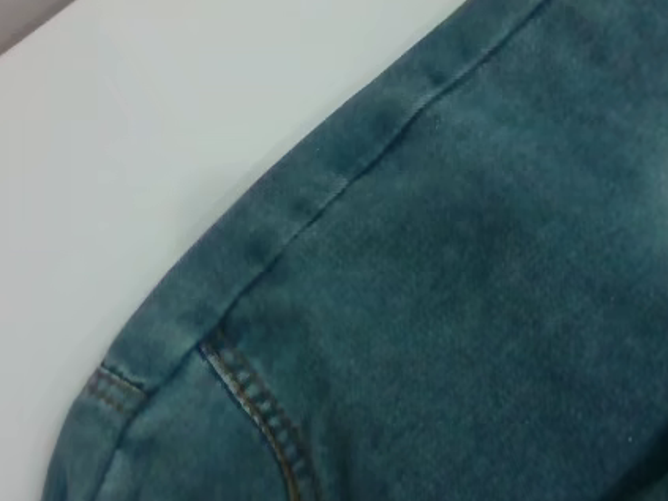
From the viewpoint of this photo, pixel [447, 324] is 299 mm away.
Pixel [81, 321] has a depth from the camera of 316 mm.
The estimated depth of pixel [302, 430] from the camera is 291 mm.
The camera's distance to pixel [420, 239] comes out to 309 mm.
The range from the camera to pixel [364, 459] is 286 mm.
The distance between the lens and pixel [218, 411] is 294 mm.
